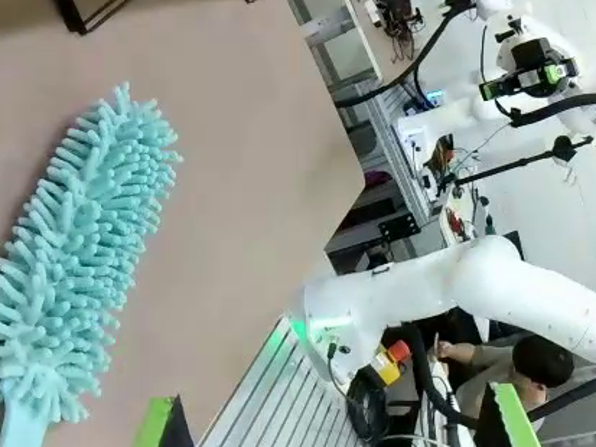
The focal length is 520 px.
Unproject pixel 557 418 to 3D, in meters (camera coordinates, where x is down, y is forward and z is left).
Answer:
(1.241, 2.919, -1.668)

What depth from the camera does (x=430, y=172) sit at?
84.67 inches

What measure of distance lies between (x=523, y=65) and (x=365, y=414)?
0.74 m

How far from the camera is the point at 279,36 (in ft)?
2.89

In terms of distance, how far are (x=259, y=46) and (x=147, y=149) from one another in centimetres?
42.6

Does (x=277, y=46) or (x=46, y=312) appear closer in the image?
(x=46, y=312)

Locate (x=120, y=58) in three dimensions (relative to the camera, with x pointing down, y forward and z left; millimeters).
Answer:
(-176, 518, 188)

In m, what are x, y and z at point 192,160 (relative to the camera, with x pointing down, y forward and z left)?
(-0.072, 0.583, 0.119)

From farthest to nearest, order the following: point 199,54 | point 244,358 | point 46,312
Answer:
point 199,54
point 244,358
point 46,312

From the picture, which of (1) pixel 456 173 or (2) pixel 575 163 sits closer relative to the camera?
(1) pixel 456 173

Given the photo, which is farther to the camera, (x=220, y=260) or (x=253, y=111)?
(x=253, y=111)

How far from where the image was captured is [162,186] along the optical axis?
1.483 feet

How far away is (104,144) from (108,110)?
1.32 inches

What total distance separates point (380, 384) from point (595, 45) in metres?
2.89

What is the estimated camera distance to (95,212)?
14.78 inches

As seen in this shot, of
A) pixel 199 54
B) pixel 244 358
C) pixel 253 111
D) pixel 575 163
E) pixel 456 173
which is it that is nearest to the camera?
pixel 244 358

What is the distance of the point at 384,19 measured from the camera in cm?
201.5

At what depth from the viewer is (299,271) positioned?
0.72 metres

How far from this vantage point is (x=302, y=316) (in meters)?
0.94

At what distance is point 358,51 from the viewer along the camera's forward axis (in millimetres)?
3367

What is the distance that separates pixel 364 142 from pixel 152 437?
2.19m

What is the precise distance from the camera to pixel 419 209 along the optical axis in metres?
2.00

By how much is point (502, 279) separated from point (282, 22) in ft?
1.93
